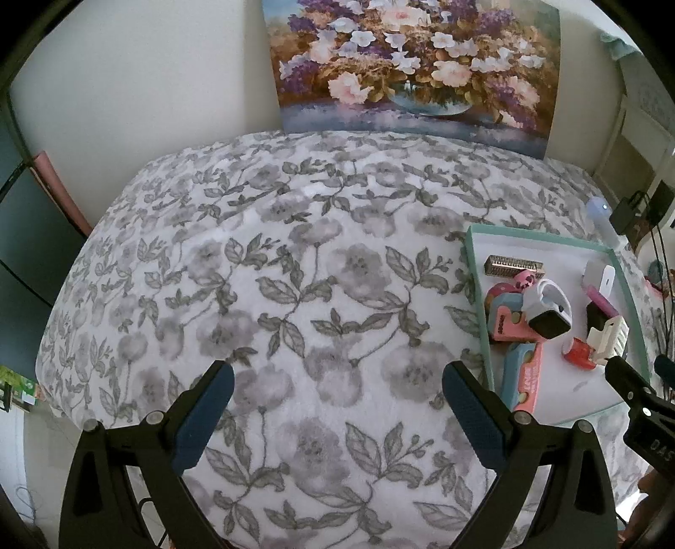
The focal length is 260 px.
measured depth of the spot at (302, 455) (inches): 7.7
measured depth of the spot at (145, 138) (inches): 20.9
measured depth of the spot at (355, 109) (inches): 16.7
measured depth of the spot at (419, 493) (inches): 6.5
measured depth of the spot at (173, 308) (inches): 11.3
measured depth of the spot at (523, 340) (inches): 7.2
